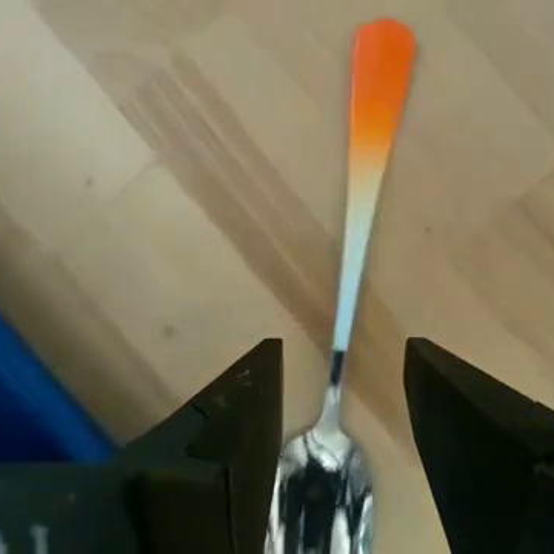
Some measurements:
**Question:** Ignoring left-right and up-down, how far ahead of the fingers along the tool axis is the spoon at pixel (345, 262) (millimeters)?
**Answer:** 43 millimeters

